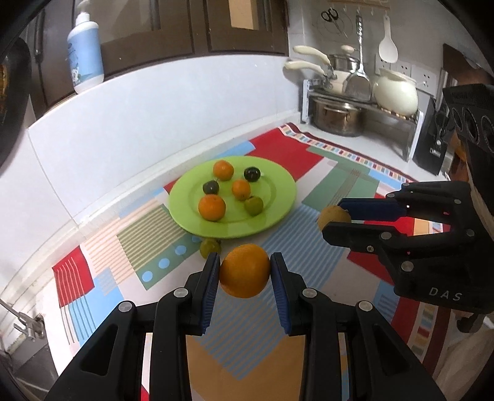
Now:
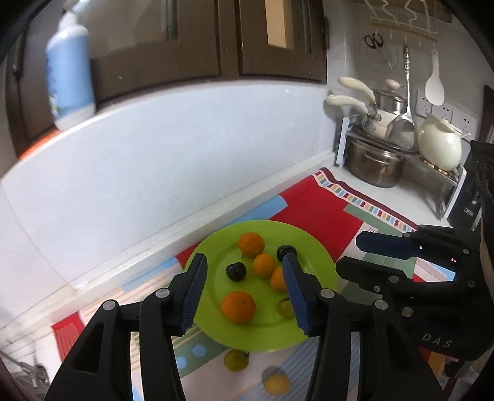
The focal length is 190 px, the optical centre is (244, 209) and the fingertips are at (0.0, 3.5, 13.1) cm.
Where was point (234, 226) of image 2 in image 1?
[210, 162]
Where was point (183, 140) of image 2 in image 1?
[168, 98]
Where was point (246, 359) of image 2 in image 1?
[219, 245]
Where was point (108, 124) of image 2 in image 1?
[115, 86]
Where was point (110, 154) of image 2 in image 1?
[115, 106]
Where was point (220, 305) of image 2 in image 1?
[198, 210]
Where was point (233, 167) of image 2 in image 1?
[207, 118]
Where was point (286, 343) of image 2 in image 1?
[252, 231]
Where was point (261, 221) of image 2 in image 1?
[232, 156]
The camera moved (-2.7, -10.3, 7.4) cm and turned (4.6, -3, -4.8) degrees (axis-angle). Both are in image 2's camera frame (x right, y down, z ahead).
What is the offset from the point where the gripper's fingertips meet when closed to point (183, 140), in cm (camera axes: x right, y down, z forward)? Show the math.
Same point in image 1: (168, 98)
Lens distortion: too large to triangulate
Estimated depth ≈ 22.9 cm
Right of the camera ≈ -8.1 cm
Down from the camera ≈ -9.1 cm
Offset = (right, down, depth) - fingertips = (-8.1, -9.1, 22.9) - (0.0, 3.5, 13.1) = (-8.1, -12.6, 9.8) cm
Between the fingers? no
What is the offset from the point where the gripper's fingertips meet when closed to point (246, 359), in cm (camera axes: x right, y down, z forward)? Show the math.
Same point in image 1: (219, 245)
Lens distortion: too large to triangulate
Estimated depth ≈ 16.1 cm
Right of the camera ≈ 0.2 cm
Down from the camera ≈ 16.6 cm
Offset = (right, down, depth) - fingertips = (0.2, 16.6, 16.1) - (0.0, 3.5, 13.1) = (0.2, 13.1, 3.0) cm
Between the fingers? no
